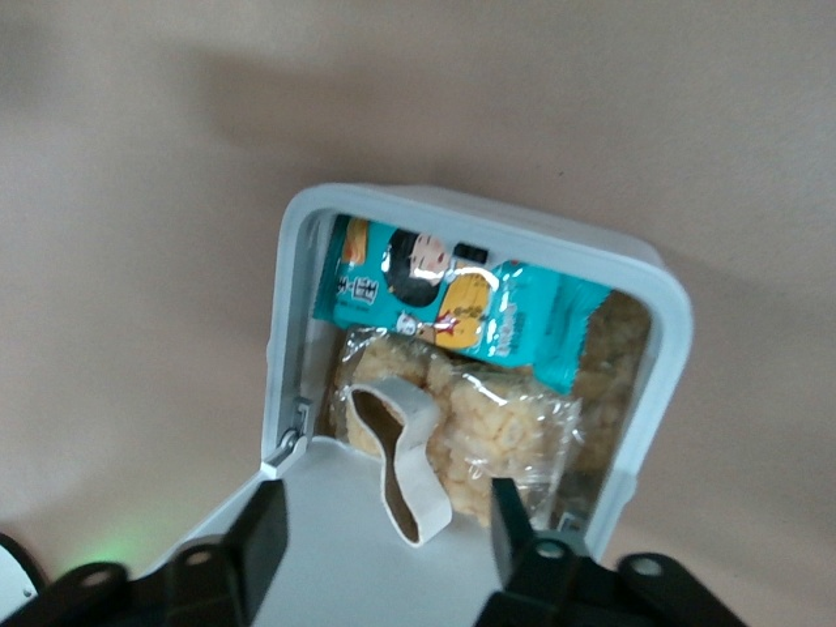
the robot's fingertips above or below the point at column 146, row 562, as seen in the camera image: Above
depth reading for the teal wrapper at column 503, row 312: 0.187 meters
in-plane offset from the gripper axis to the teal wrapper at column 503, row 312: Right: 0.041 meters and up: 0.058 meters
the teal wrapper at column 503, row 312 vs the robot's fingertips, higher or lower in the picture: Higher
